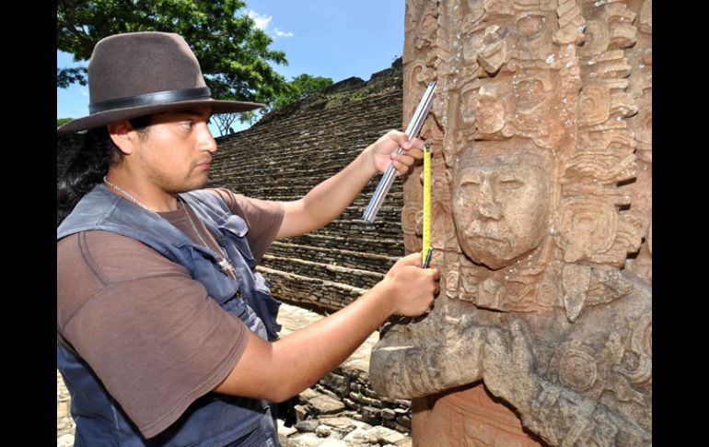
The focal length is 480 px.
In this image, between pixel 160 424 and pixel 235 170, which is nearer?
pixel 160 424

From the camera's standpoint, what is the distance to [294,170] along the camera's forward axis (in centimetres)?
1238

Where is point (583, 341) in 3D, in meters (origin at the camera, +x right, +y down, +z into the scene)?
(0.68, 0.35, 1.43)

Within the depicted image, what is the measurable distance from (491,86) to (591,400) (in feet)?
3.21

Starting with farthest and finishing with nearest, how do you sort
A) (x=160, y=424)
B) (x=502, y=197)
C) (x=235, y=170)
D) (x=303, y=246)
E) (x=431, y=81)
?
(x=235, y=170) → (x=303, y=246) → (x=431, y=81) → (x=502, y=197) → (x=160, y=424)

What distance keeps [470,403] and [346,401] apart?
365 centimetres

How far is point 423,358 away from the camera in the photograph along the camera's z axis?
1648 mm

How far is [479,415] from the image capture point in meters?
1.67

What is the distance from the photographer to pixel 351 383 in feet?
16.6

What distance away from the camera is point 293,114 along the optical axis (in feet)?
63.0

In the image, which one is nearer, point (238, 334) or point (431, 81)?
point (238, 334)

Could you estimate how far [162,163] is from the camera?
151 cm

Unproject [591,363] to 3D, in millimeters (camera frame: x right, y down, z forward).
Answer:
(686, 405, 1395)

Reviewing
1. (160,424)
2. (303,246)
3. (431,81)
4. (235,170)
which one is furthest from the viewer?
(235,170)

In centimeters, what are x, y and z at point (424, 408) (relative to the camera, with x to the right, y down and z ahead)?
(28, 75, 196)

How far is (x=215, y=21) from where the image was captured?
1922 cm

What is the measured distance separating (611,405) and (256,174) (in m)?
12.8

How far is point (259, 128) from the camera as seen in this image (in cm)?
1984

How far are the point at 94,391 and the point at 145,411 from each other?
0.34m

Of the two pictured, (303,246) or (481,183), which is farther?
(303,246)

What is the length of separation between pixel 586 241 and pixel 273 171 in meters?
12.1

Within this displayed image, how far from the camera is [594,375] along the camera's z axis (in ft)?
4.55

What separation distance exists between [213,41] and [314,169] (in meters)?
10.7
